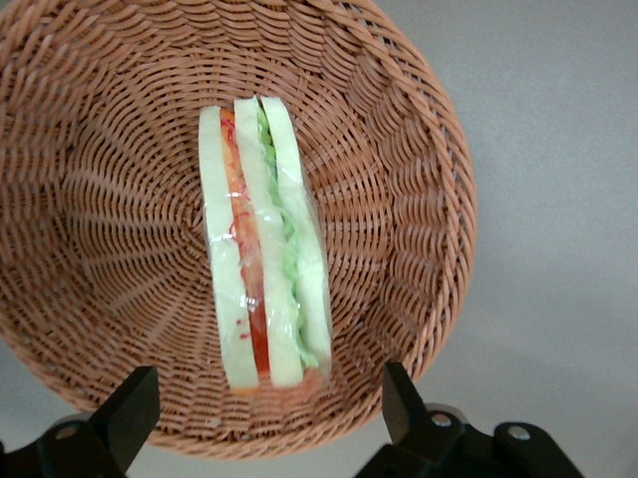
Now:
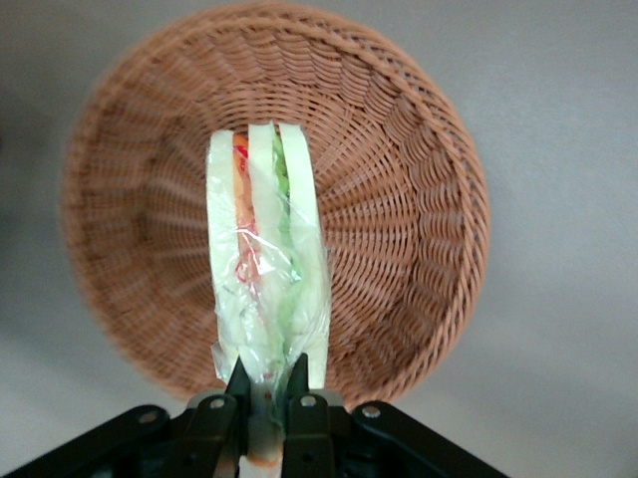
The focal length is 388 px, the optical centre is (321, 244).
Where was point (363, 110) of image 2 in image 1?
[320, 76]
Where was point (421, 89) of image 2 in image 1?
[386, 40]
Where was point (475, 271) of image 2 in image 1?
[461, 260]
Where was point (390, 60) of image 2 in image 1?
[346, 4]
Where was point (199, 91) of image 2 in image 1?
[118, 58]
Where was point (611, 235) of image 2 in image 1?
[608, 211]
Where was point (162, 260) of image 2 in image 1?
[95, 267]
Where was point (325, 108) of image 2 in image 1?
[275, 75]
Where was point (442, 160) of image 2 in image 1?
[416, 130]
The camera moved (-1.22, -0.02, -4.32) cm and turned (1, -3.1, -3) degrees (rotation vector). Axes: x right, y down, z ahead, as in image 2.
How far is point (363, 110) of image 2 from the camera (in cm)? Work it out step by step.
In image 1: (320, 76)
Lens distortion: small
Corrected for the turn = (320, 76) rotated by (-1, 3.1, 3) degrees = (350, 84)
Shift in y = 84 - 110 = -26 px
Pixels from centre = 84 - 244 = -160 px
Depth = (focal length × move down - pixels from centre × move ahead) / shift = (388 × (-0.02) - (-160) × (-4.32)) / (-26) = (-7.76 - 691.2) / (-26) = -698.96 / (-26) = 26.9 cm
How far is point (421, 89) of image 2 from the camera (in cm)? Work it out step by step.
In image 1: (386, 40)
Lens distortion: small
Corrected for the turn = (386, 40) rotated by (-1, 3.1, 3) degrees = (418, 51)
Shift in y = 51 - 89 = -38 px
Pixels from centre = 51 - 244 = -193 px
Depth = (focal length × move down - pixels from centre × move ahead) / shift = (388 × (-0.02) - (-193) × (-4.32)) / (-38) = (-7.76 - 833.76) / (-38) = -841.52 / (-38) = 22.1 cm
